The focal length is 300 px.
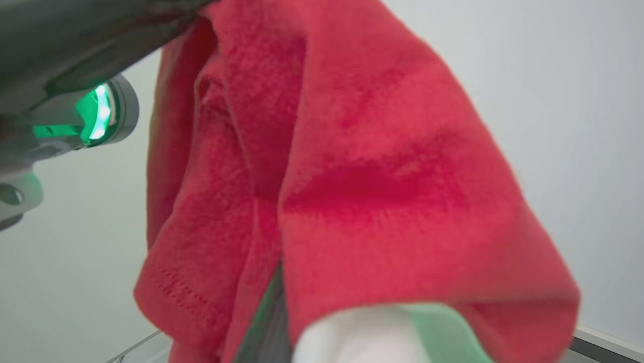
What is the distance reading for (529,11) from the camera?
1.468ft

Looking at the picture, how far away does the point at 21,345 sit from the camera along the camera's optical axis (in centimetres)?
51.1

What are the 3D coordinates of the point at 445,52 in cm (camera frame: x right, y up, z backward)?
(23.6, 24.7, -56.6)

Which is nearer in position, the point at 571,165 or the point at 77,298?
the point at 571,165

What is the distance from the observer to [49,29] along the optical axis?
66mm

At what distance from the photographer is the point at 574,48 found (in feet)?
1.383

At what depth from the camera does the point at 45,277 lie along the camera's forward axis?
1.707 feet

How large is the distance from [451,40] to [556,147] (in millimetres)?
266

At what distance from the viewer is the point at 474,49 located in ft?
1.730

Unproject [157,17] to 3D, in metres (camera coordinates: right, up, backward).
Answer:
(-0.042, 0.042, -0.076)

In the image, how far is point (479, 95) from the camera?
0.548 meters

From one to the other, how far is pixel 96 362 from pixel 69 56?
78.1cm

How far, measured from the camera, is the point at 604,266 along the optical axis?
0.482 meters

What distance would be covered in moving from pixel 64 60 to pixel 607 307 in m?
0.770

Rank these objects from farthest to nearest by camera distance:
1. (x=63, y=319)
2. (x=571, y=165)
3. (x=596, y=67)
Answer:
(x=63, y=319)
(x=571, y=165)
(x=596, y=67)

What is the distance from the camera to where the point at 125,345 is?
619mm

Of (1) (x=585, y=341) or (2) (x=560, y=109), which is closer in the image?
(2) (x=560, y=109)

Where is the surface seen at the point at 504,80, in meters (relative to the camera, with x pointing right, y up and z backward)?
(0.316, 0.175, -0.509)

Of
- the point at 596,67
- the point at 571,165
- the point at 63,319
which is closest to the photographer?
the point at 596,67

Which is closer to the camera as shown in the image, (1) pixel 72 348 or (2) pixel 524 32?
(2) pixel 524 32

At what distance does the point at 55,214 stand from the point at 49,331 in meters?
0.231

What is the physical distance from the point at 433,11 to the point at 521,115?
0.828ft

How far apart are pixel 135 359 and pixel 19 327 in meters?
0.228
